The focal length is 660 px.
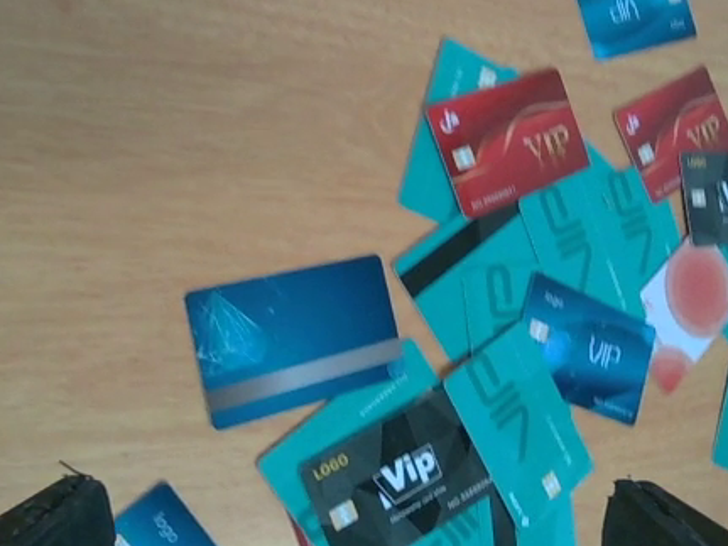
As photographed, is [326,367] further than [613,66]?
No

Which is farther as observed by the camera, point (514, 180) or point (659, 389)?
point (659, 389)

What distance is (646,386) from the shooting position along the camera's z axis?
0.345 m

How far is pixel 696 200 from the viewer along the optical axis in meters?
0.372

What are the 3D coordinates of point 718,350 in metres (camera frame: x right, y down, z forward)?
(0.198, 0.043, 0.371)

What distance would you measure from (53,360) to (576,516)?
0.807 ft

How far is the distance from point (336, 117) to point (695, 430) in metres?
0.255

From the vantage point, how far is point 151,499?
237 millimetres

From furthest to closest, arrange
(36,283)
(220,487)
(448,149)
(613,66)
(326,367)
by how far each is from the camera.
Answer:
(613,66) > (448,149) > (326,367) > (220,487) > (36,283)

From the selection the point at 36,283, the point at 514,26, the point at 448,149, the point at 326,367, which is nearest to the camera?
the point at 36,283

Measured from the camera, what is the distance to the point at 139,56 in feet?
0.816

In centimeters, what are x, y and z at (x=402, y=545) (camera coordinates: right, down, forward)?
(1.6, 11.4, 27.7)

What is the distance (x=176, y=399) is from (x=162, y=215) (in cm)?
6.9

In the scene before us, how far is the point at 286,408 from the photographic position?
0.856 feet

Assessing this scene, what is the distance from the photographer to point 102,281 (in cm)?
23.6

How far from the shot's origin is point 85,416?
230 millimetres

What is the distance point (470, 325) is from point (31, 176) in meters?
0.189

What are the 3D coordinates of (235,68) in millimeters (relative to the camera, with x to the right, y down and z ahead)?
(-52, -82, 265)

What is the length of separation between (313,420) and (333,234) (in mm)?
76

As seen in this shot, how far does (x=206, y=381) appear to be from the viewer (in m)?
0.248

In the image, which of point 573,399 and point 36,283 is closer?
point 36,283

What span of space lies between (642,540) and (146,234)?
0.205 m

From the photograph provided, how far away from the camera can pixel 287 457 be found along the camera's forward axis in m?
0.259
